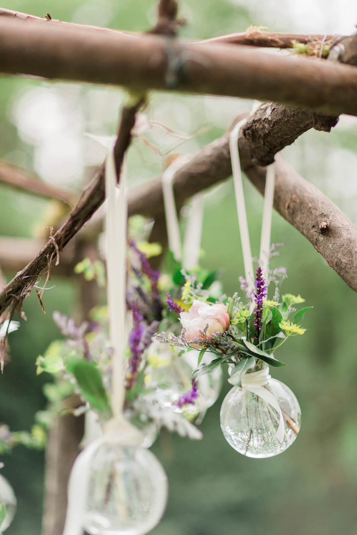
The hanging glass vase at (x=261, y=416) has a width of 3.0 inches.
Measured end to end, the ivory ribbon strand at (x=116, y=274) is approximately 9.9 inches.
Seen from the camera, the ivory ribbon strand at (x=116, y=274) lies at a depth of 18.3 inches.
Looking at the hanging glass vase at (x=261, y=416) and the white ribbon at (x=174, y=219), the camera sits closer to the hanging glass vase.
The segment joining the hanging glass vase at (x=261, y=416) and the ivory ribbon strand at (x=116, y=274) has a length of 7.2 inches.
